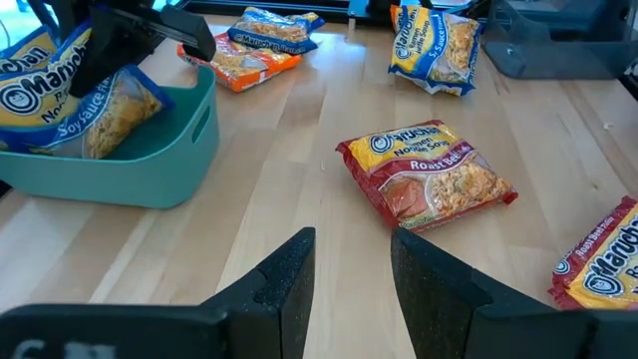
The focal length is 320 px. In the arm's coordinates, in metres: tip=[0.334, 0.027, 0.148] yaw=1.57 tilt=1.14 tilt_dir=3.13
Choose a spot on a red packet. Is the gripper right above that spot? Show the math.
Red packet: at (429, 179)
Spot straight below the gripper: below the image
Gap right in the image ≈ 0.086 m
Gap up in the image ≈ 0.139 m
Image right, in the arm's axes = (cos(yaw), sin(yaw)) = (cos(1.57), sin(1.57)) = (0.001, 1.000)
Image up, in the arm's axes = (-sin(yaw), cos(yaw)) = (-1.000, 0.001)
Move = gap right × image right + gap up × image up = 0.086 × (0.001, 1.000) + 0.139 × (-1.000, 0.001) = (-0.139, 0.086) m
New position = tip + move = (0.334, 0.027) + (-0.139, 0.086) = (0.195, 0.113) m
Length of the move = √((-0.139)² + 0.086²) = 0.163 m
Lined up (within 0.02 m)? 0.163 ≥ 0.02, so no
